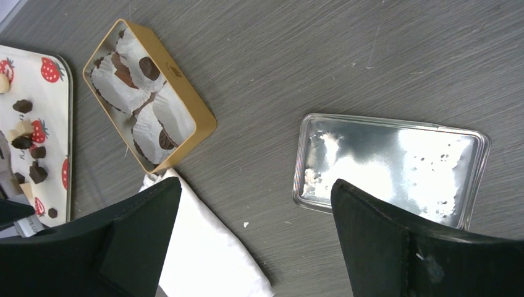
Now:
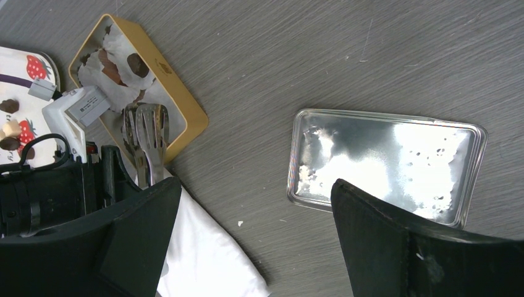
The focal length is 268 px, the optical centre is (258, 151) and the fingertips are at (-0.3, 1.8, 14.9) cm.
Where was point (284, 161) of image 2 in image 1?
[290, 164]
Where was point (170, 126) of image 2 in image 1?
[179, 128]
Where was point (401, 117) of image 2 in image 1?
[406, 123]
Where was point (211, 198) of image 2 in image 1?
[217, 199]
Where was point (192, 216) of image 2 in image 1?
[199, 216]
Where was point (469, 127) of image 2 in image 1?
[473, 134]
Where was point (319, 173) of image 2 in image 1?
[324, 176]
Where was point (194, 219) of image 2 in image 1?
[200, 219]
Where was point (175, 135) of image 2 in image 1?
[184, 137]
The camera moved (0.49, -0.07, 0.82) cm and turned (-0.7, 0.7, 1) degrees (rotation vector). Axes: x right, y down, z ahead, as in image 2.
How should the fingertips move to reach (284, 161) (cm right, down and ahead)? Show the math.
In image 1: (290, 164)
Lens distortion: small
With the camera's turn undone = (290, 164) rotated by (0.7, -0.7, -1) degrees = (287, 160)
Parallax in x = 287 - 284 = 3 px, too small to triangulate
Depth ~ 34.6 cm
Right of the camera = (x - centre x) * depth / focal length = (284 - 258) * 34.6 / 268 = 3.4 cm
Down from the camera = (y - centre y) * depth / focal length = (161 - 151) * 34.6 / 268 = 1.3 cm
Offset = (right, down, depth) - fingertips = (3.4, 1.3, 34.6) - (-0.3, 1.8, 14.9) = (3.7, -0.5, 19.7) cm
Would the fingertips close on that exact spot? no
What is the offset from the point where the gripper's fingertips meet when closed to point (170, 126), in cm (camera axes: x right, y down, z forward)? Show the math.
In image 1: (179, 128)
Lens distortion: small
With the camera's turn undone = (179, 128) rotated by (0.7, -0.7, -1) degrees = (175, 126)
Parallax in x = 175 - 170 = 5 px, too small to triangulate
Depth ~ 37.5 cm
Right of the camera = (x - centre x) * depth / focal length = (170 - 258) * 37.5 / 268 = -12.3 cm
Down from the camera = (y - centre y) * depth / focal length = (126 - 151) * 37.5 / 268 = -3.5 cm
Offset = (right, down, depth) - fingertips = (-12.3, -3.5, 37.5) - (-0.3, 1.8, 14.9) = (-12.0, -5.3, 22.6) cm
Would the fingertips close on that exact spot? no
